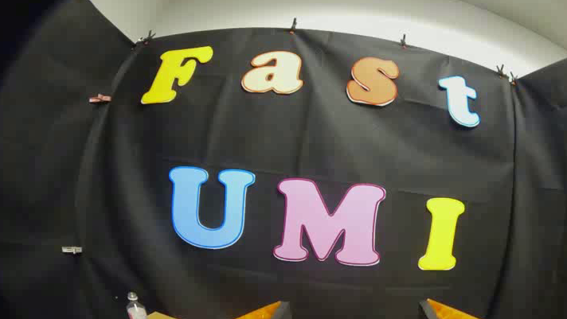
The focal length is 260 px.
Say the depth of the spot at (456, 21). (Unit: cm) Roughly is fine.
Estimated at 106 cm.
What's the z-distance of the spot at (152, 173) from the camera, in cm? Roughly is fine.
Roughly 93 cm.
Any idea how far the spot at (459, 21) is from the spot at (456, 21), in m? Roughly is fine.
It comes to 0.03 m.
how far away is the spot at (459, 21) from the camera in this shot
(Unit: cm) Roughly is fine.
Close to 106 cm.
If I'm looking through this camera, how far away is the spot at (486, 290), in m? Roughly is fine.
It's about 0.65 m away.
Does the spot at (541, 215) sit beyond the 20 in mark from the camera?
yes
